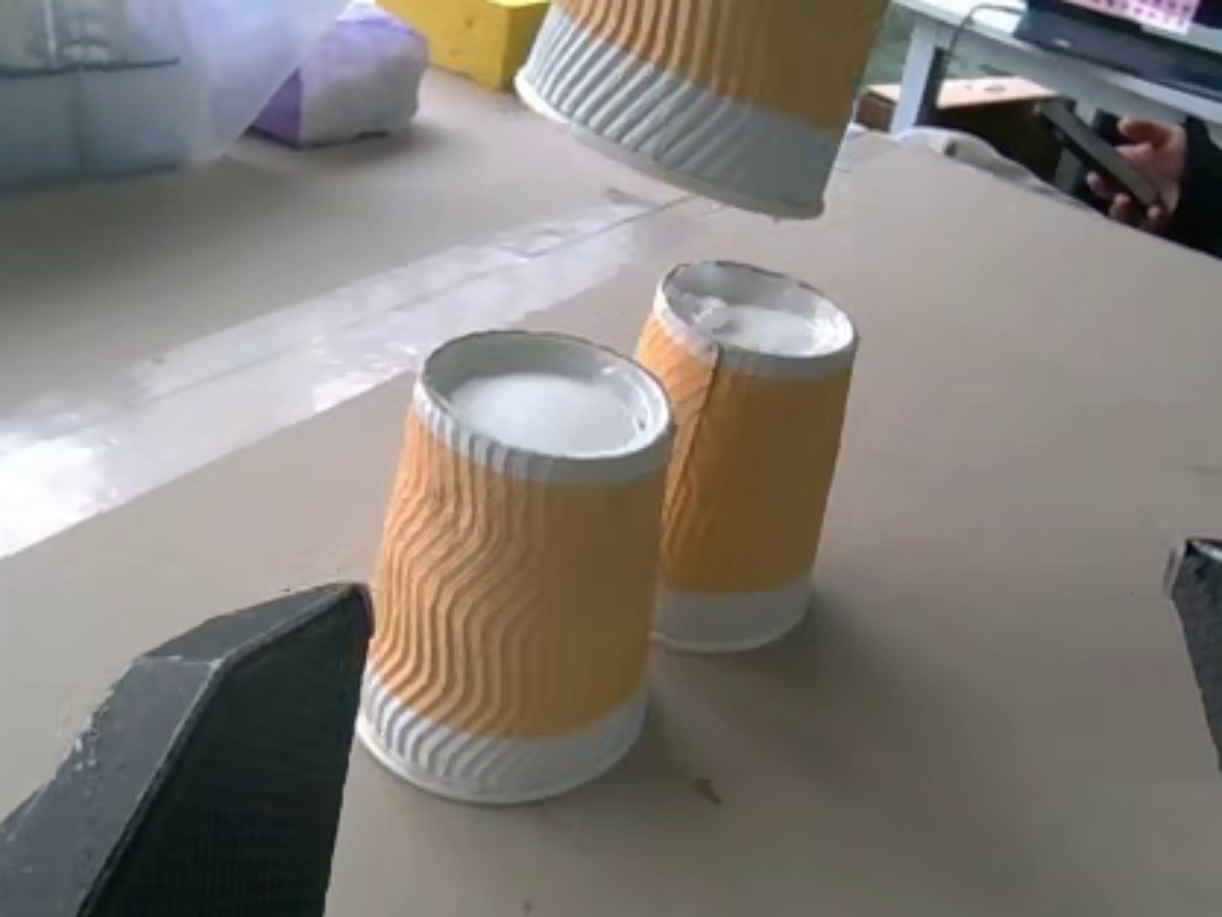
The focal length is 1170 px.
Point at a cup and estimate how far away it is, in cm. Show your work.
Pixel: (520, 572)
Endpoints: (490, 801), (553, 333)
Span in pixels = √((553 - 490)² + (801 - 333)²) = 472 px
Actual span ≈ 10.0 cm
Depth = focal length · actual span / span in pixels = 1170 · 10.0 / 472 = 24.8 cm
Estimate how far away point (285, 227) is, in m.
0.462
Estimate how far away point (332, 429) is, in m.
0.352
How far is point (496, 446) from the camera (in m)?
0.215
